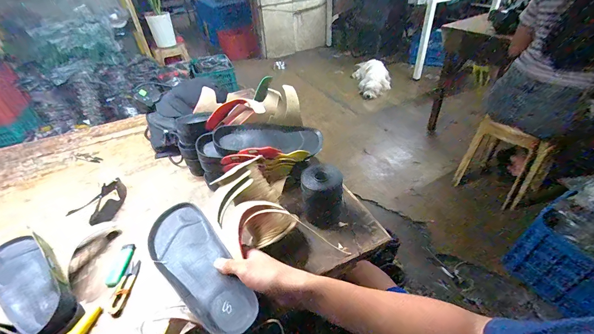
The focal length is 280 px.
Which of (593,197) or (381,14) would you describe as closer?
(593,197)

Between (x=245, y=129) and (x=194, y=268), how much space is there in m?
0.320

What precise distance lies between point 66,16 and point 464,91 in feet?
8.562

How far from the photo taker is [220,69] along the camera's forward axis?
2.290m

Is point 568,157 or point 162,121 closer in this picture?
point 162,121

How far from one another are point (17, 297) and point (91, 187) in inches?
11.94

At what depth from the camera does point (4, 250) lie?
506 mm

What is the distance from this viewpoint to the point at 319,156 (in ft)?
6.663

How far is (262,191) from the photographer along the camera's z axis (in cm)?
47.8

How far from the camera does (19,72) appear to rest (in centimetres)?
189.2

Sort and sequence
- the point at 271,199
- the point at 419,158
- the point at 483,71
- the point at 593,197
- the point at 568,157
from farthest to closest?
1. the point at 419,158
2. the point at 483,71
3. the point at 568,157
4. the point at 593,197
5. the point at 271,199

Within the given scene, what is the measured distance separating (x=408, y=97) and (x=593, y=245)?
1.674 metres

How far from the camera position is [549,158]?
1.117 metres

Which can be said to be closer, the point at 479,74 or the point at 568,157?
the point at 568,157

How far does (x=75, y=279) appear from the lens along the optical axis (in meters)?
0.507

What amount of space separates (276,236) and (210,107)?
0.397 m

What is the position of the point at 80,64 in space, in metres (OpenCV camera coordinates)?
(-1.545, -0.732, 1.971)

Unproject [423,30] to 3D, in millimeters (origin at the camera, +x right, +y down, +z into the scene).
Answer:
(1027, -1102, 2232)

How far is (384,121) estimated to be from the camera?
196.6cm

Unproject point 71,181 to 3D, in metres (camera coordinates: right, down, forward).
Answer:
(-0.586, 0.037, 0.717)

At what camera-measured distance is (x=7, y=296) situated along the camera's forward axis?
1.418 feet

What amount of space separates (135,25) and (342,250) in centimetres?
249.4

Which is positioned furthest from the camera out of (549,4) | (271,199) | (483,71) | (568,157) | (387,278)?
(483,71)
